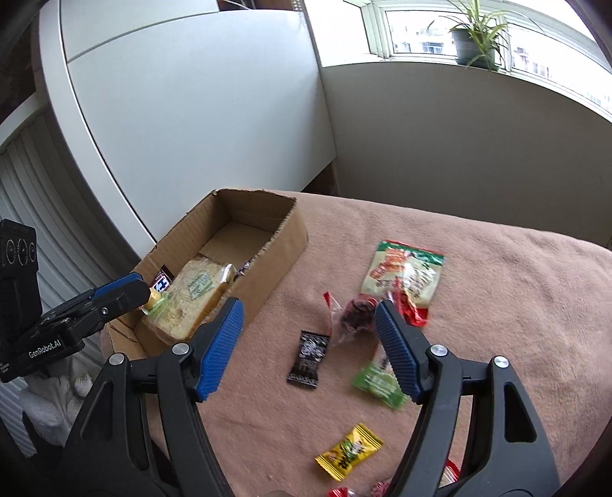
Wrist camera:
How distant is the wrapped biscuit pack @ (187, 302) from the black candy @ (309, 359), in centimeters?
14.3
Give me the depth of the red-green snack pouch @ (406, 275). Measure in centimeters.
21.7
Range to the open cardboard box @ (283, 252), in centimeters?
25.1
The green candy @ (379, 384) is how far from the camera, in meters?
0.159
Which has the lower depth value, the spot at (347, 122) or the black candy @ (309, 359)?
black candy @ (309, 359)
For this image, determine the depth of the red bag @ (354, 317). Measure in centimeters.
18.4
